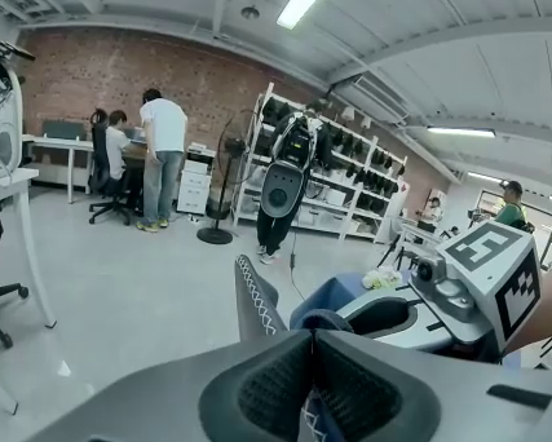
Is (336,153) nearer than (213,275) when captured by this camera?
No

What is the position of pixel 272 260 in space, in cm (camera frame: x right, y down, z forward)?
(-4.8, 43.0, 212.3)

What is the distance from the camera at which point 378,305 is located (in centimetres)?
16.3

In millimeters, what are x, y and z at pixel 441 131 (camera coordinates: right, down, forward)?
(2828, -1675, 2553)

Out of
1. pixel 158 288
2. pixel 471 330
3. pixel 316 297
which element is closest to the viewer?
pixel 471 330

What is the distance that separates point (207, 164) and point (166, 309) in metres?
2.077

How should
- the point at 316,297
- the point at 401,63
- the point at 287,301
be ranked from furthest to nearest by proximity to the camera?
1. the point at 401,63
2. the point at 287,301
3. the point at 316,297

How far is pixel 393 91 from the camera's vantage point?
8.686 feet

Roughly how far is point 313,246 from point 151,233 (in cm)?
216.1

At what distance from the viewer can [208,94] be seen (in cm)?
283.1

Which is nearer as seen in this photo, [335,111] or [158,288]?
[158,288]

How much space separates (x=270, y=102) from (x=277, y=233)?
1.846 meters

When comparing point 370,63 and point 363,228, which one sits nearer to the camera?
point 370,63

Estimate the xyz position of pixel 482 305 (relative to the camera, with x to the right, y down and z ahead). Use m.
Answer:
(0.143, 0.059, 0.083)

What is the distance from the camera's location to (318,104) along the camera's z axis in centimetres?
295.3

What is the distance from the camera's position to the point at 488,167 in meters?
3.009

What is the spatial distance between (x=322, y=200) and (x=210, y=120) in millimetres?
2290

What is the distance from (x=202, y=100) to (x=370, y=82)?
2659 mm

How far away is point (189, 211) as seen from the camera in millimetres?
2784

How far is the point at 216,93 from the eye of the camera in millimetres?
2860

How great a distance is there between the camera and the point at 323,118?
2801mm

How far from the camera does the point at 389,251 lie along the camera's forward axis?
7.532ft

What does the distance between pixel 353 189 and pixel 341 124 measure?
1.198 metres
